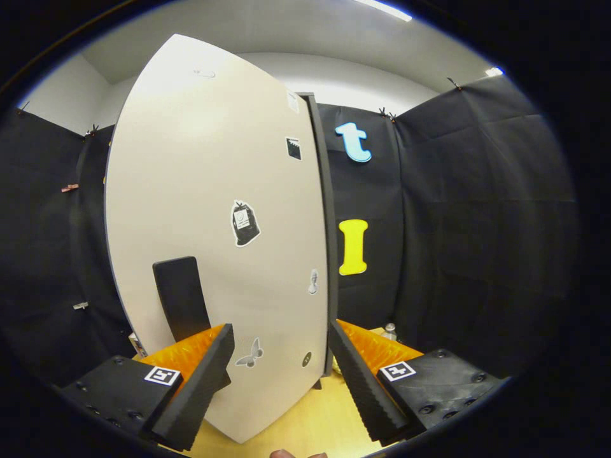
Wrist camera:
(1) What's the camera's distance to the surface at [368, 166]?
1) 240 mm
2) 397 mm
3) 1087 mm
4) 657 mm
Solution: 3) 1087 mm
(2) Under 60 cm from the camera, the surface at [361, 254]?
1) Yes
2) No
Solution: 2) No
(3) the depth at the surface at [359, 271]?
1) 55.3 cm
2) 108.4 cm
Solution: 2) 108.4 cm
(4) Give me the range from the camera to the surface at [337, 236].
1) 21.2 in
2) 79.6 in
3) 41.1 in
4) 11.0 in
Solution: 3) 41.1 in
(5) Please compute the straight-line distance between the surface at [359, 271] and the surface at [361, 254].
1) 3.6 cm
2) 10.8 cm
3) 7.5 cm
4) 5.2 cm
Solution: 2) 10.8 cm
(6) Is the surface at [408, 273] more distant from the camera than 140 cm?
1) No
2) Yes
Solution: 1) No
